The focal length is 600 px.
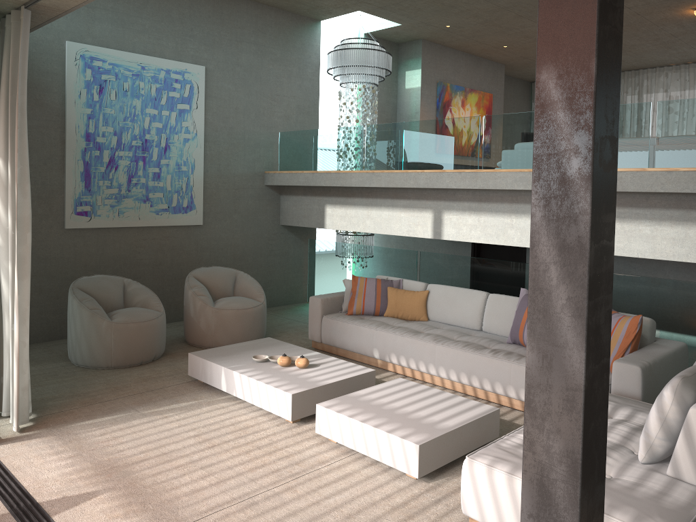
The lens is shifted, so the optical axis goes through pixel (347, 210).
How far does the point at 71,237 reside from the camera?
6687mm

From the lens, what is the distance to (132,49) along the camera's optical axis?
7.09 metres

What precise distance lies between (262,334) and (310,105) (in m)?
3.82

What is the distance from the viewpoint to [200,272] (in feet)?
22.7

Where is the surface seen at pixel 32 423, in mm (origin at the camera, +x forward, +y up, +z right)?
(4329, -1532, -2276)

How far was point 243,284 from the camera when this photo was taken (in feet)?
23.0

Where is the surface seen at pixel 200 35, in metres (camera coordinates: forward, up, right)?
(7.73, 2.25, -1.89)

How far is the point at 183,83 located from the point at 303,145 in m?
1.76

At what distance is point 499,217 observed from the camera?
621 cm

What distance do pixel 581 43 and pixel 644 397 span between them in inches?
147

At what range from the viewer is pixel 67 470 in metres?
3.63

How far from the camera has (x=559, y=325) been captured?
118cm

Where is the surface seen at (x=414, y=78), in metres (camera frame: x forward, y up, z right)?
(10.22, 2.25, 1.14)

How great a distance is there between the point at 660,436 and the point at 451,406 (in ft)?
4.82

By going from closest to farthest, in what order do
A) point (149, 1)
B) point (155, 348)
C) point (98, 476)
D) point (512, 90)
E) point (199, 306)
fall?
1. point (98, 476)
2. point (155, 348)
3. point (199, 306)
4. point (149, 1)
5. point (512, 90)

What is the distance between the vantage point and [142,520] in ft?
10.2

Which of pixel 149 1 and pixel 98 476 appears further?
pixel 149 1

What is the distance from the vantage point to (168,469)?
3672 millimetres

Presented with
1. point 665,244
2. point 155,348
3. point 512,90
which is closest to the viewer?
point 665,244

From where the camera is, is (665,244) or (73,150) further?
(73,150)

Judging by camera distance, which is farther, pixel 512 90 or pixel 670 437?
pixel 512 90

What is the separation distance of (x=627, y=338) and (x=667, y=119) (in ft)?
6.15

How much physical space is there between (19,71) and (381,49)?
5.88m
